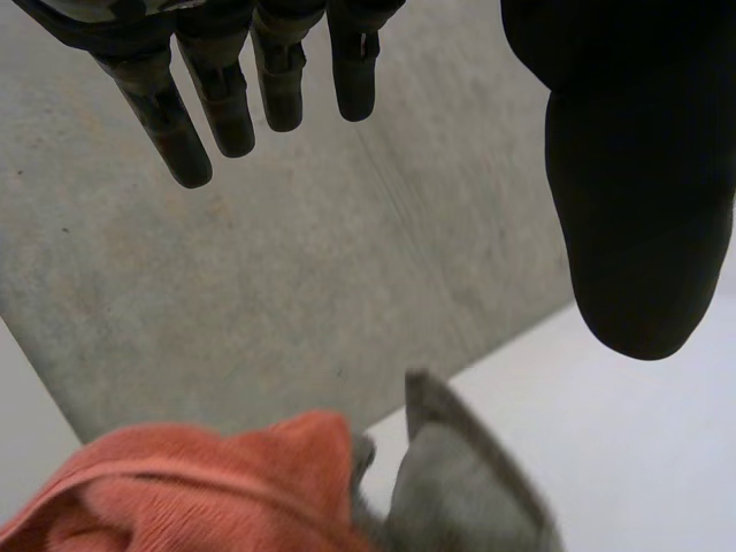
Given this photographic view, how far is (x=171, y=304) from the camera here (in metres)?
0.647

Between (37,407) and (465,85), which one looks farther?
(465,85)

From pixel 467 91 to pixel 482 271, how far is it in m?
0.294

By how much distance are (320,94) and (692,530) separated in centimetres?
65.5

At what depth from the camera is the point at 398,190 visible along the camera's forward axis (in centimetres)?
71.0

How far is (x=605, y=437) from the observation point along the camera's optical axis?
42.3 cm

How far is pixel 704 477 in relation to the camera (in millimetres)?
335

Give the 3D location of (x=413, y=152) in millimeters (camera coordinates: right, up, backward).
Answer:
(70, 201, -712)

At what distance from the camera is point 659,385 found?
454 millimetres

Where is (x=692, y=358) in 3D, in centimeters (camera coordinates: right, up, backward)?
(33.9, -8.2, -46.8)

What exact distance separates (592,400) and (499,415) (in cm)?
11.1

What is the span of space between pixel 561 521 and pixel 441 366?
380 mm

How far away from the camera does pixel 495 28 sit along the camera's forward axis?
2.405ft

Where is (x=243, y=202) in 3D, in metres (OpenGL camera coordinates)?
(-0.185, 0.113, -0.662)

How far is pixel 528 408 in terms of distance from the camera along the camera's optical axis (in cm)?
53.3

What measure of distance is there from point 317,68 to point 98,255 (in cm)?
41.8

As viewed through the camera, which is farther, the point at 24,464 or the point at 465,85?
the point at 465,85

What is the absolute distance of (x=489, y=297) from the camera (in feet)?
2.454

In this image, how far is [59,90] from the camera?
23.90 inches

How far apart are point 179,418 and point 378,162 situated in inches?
19.05

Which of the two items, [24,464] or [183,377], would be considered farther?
[183,377]
